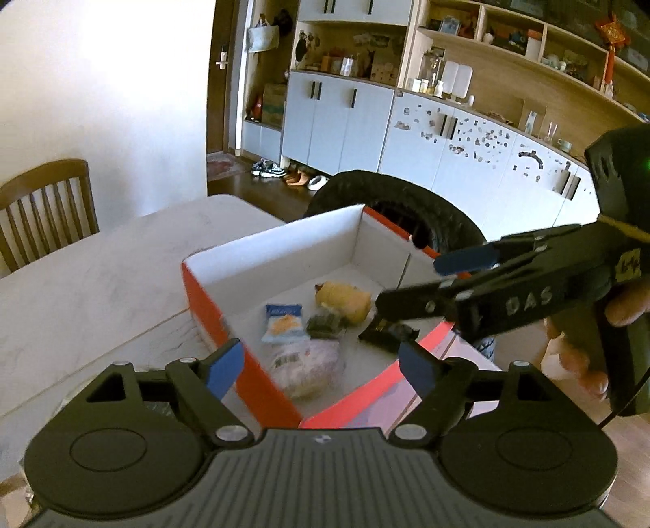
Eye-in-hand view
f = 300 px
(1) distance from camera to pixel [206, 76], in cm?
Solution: approx. 101.9 centimetres
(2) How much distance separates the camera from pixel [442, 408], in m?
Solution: approx. 0.067 metres
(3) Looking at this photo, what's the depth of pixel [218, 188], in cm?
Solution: approx. 238.6 centimetres
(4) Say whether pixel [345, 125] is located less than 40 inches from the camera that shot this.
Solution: nope
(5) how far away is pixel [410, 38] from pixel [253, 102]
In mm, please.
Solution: approx. 1726 millimetres
